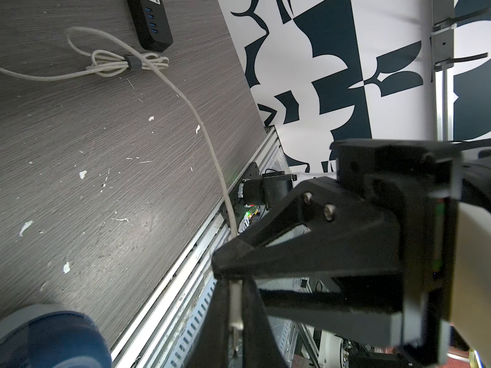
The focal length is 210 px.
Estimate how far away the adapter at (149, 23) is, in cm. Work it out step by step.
Actual span ~ 5.7 cm
Edge pixels: (135, 28), (167, 19)
Apparent span = sqrt((167 - 135)**2 + (28 - 19)**2) = 33 px
Distance = focal length * actual span / apparent span = 210 * 5.7 / 33 = 36.3 cm
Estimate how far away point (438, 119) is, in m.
0.51
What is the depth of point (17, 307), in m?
0.21
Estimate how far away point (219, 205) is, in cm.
47.4
